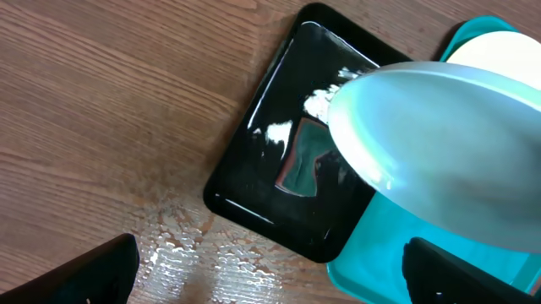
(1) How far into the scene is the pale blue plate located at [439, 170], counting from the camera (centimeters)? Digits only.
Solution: 23.2
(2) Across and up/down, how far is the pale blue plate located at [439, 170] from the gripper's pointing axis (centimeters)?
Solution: right: 14.4 and down: 4.3
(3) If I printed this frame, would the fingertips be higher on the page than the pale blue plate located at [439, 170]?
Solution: no
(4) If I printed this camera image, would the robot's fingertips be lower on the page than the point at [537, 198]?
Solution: yes
